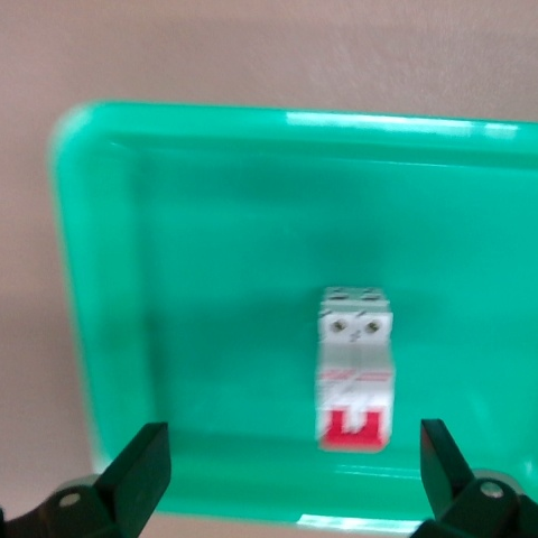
tool tip to the green tray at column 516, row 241, distance please 168 mm
